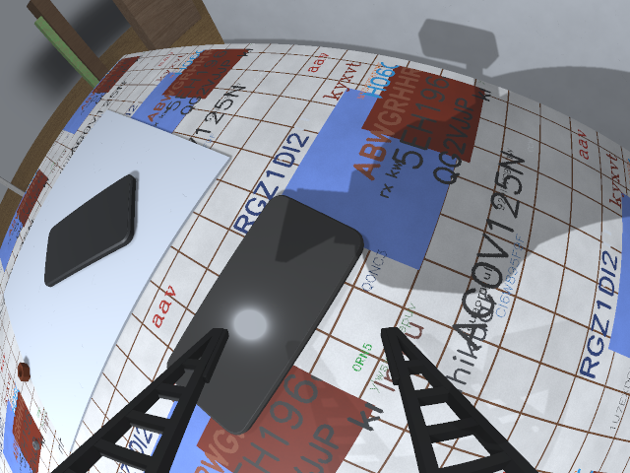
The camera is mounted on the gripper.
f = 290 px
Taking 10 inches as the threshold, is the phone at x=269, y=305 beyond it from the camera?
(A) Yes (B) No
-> B
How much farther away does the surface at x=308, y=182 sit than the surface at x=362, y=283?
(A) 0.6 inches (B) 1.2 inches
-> B
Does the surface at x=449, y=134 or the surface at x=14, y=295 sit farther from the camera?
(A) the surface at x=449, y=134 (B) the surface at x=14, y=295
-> B
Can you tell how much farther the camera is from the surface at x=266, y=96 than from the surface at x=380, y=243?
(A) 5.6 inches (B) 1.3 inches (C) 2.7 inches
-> C
